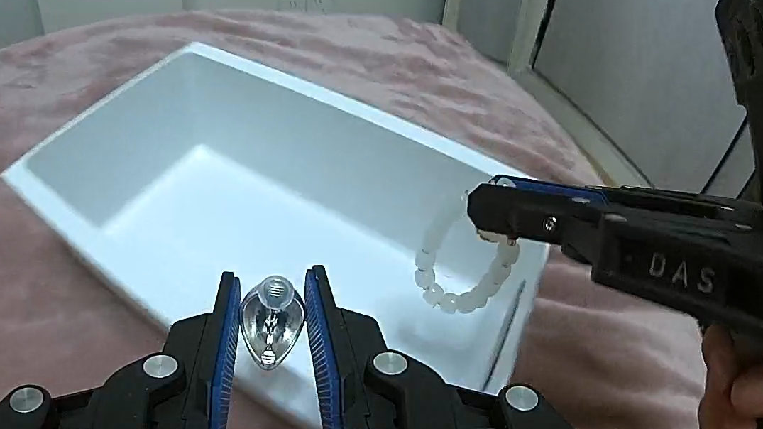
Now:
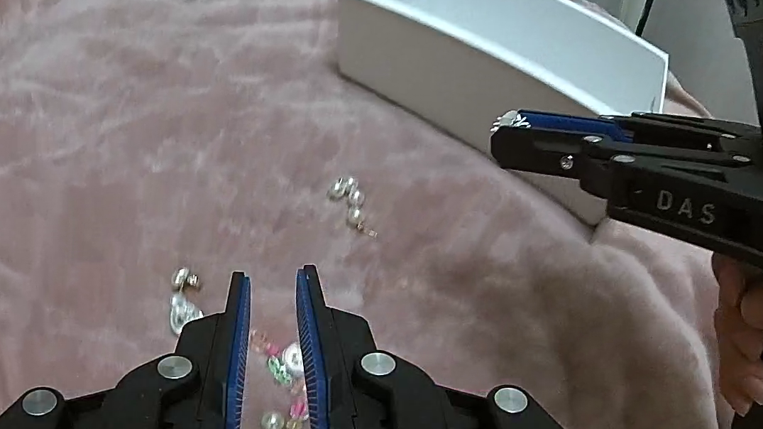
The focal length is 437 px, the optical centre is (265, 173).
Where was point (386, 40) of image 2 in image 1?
hidden
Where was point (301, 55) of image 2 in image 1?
[35, 232]
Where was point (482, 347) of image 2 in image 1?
out of view
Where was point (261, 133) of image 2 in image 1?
out of view
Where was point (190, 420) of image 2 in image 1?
on the gripper
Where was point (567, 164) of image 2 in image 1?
moved
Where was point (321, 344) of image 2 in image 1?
on the gripper
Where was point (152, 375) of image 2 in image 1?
on the gripper
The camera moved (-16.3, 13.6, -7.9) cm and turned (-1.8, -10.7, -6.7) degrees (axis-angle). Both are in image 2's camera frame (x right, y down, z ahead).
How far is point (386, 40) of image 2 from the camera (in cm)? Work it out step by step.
Match in image 1: hidden, so can't triangulate
Depth ~ 34.0 cm
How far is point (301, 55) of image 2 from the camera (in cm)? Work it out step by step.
Match in image 1: (35, 232)
Lens distortion: too large to triangulate
Depth ~ 42.5 cm
